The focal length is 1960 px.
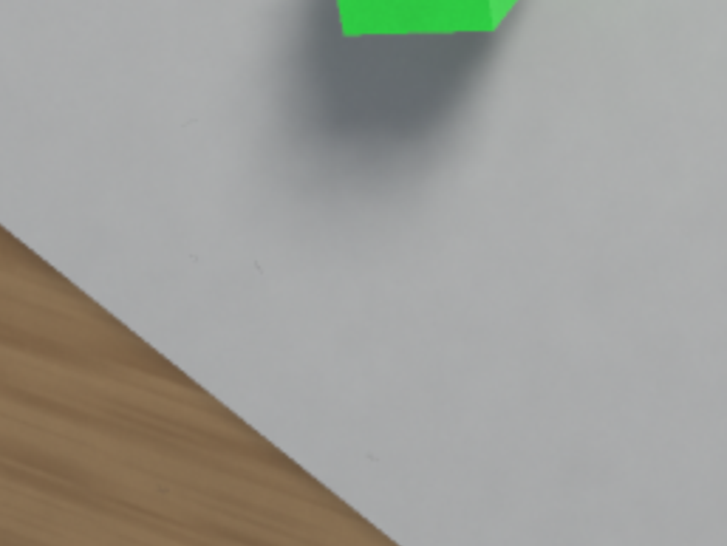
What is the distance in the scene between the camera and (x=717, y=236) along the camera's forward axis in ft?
1.366

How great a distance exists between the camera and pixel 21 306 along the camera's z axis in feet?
1.626

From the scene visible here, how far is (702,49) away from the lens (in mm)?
398

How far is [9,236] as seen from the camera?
1.594 ft
